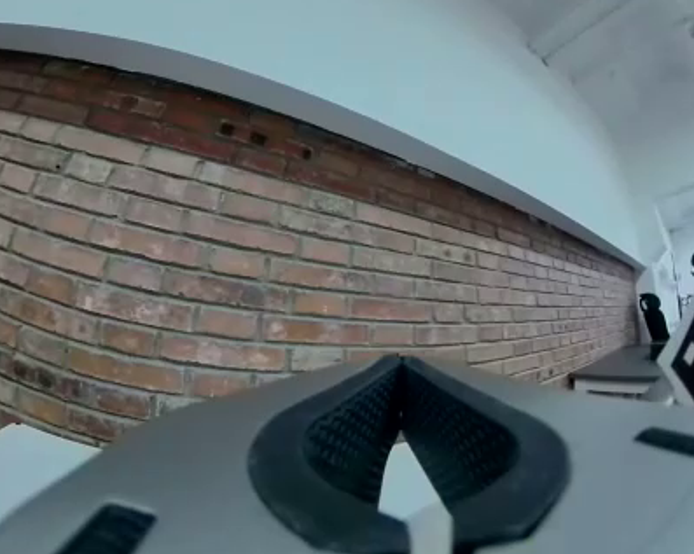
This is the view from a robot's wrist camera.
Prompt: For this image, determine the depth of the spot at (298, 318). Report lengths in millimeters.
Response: 567mm

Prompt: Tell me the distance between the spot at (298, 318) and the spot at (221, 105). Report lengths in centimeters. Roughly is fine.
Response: 53cm

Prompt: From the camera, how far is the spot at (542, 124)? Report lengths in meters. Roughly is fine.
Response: 0.94m

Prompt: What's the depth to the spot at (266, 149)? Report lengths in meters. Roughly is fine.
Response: 0.57m

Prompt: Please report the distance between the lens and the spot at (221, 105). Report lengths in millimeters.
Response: 537mm

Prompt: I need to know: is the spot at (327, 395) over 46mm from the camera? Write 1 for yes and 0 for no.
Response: 1

